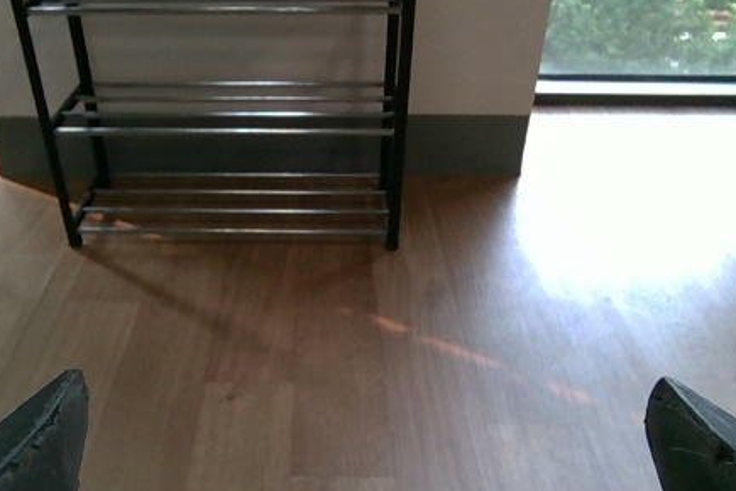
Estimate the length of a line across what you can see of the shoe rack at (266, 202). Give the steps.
Physical size ≈ 53.4 cm
Opposite edges: (19, 38), (411, 38)
Size in pixels = 411 − 19 = 392 px
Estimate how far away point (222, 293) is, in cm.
93.8
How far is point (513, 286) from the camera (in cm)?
94.8
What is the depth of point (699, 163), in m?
1.293
